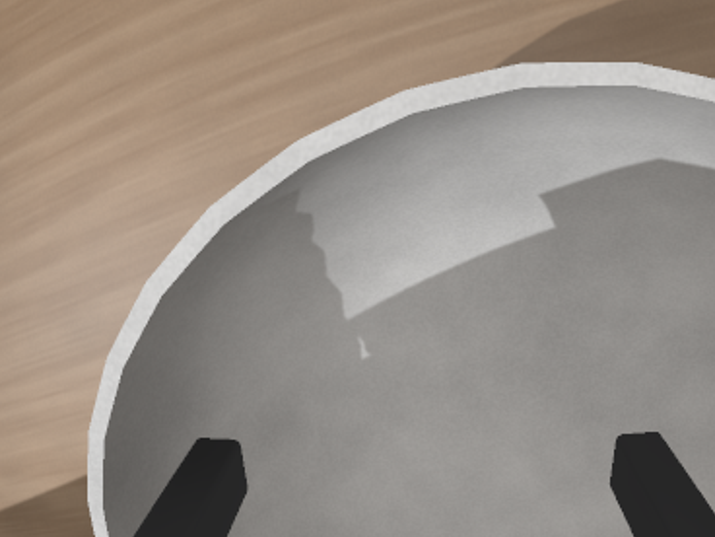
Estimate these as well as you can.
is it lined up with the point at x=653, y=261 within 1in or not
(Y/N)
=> N
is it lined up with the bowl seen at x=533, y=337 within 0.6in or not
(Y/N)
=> N
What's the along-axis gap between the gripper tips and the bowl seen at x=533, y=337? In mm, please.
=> 44mm.
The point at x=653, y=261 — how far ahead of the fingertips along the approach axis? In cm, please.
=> 3.5cm more.
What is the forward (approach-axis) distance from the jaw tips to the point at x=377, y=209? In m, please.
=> Around 0.019m forward.
